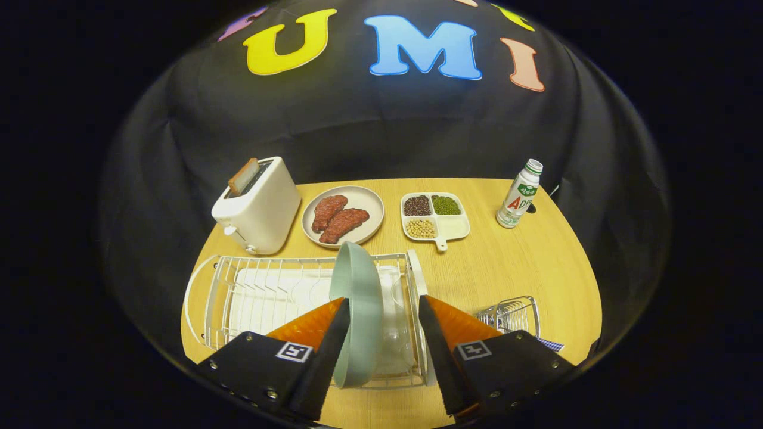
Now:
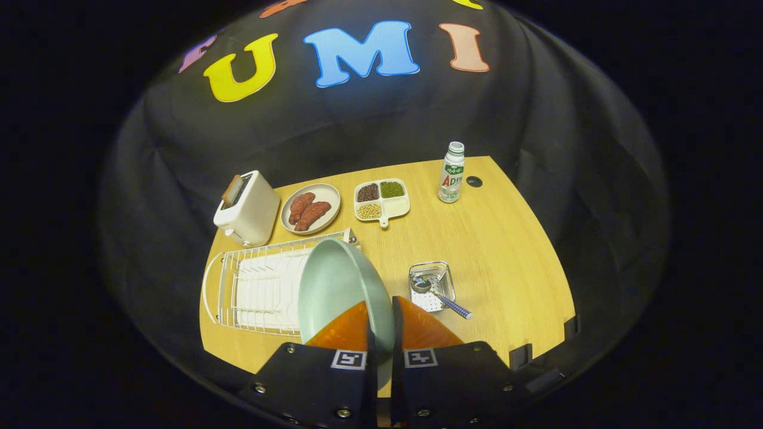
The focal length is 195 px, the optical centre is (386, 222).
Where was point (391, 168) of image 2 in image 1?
[441, 181]
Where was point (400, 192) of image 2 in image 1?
[456, 209]
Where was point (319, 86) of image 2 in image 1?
[372, 72]
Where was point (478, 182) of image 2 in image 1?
[532, 208]
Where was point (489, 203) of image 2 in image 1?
[544, 232]
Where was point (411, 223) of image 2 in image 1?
[471, 248]
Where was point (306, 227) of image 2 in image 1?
[336, 239]
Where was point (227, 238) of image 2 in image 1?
[226, 238]
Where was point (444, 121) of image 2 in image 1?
[497, 136]
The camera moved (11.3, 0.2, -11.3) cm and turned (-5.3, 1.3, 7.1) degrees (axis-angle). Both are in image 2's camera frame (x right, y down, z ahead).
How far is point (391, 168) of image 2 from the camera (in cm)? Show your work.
In image 1: (441, 181)
Lens distortion: too large to triangulate
Estimated depth ≈ 67.7 cm
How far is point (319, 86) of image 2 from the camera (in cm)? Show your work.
In image 1: (372, 72)
Lens distortion: too large to triangulate
Estimated depth ≈ 44.7 cm
